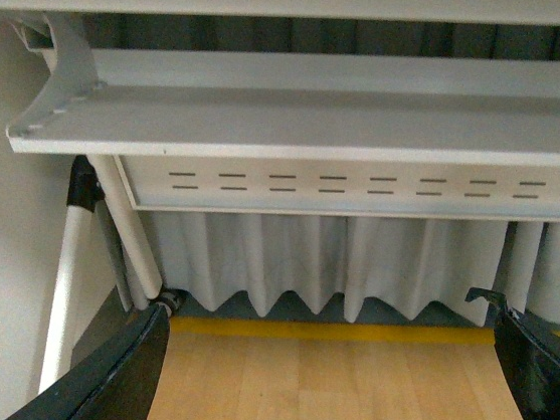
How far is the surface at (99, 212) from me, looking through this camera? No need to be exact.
Approximately 0.78 m
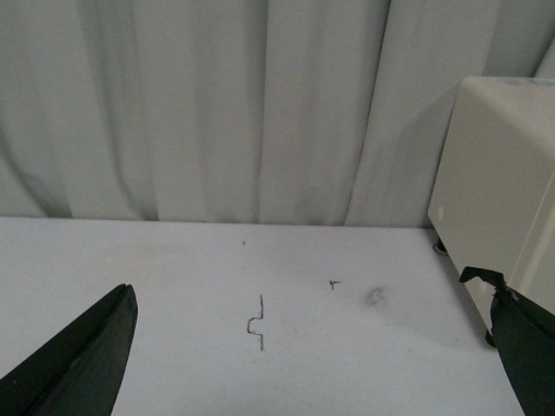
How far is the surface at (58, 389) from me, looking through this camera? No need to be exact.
Approximately 0.07 m
